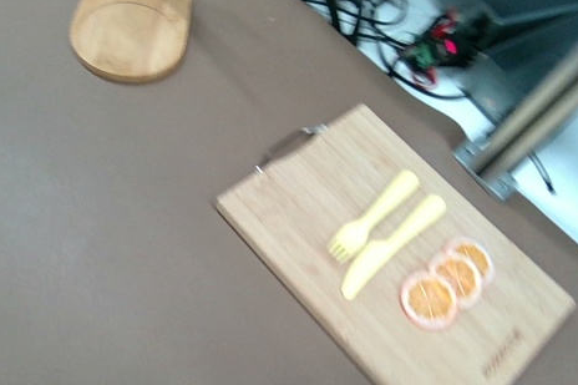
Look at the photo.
Q: the bamboo cutting board near (x=445, y=376) how wide
A: 32.6 centimetres
Q: Could you estimate how far the bamboo cutting board near (x=445, y=376) is from the camera?
A: 46.1 centimetres
